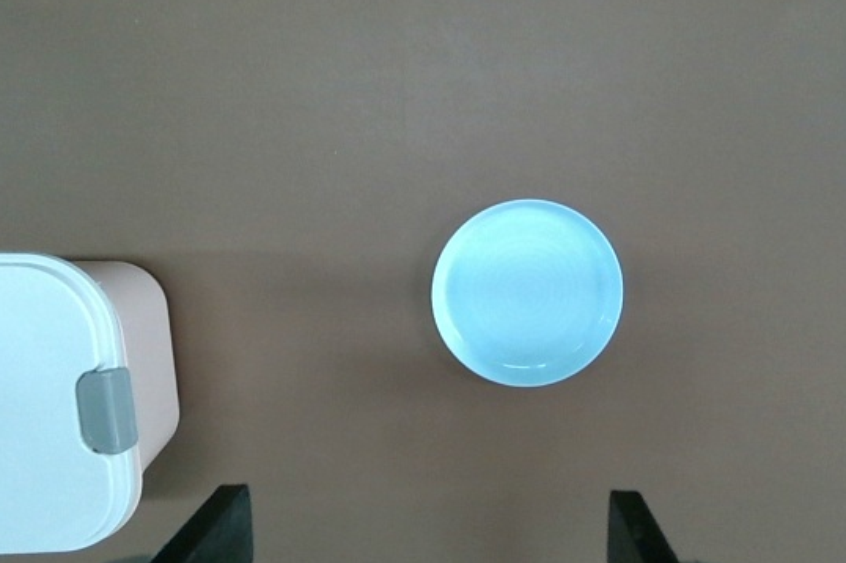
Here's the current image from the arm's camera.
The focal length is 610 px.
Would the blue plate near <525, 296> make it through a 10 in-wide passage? yes
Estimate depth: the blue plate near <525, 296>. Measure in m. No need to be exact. 0.60
